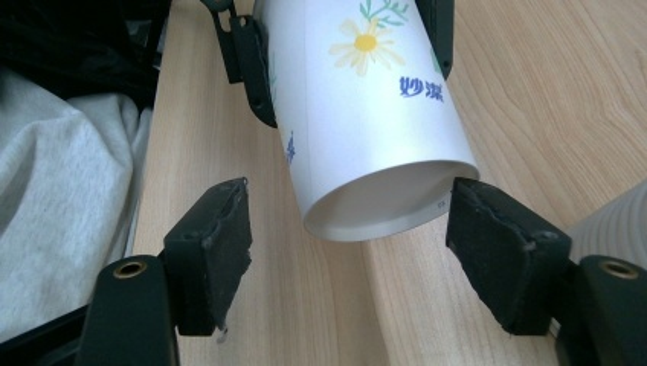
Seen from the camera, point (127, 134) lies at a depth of 24.6cm.
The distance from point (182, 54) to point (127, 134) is 8.4cm.
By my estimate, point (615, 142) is 19.9cm from the camera.
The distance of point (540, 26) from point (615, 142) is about 10.9cm.
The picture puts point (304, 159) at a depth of 9.9cm.
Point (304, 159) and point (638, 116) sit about 23.2cm from each other.
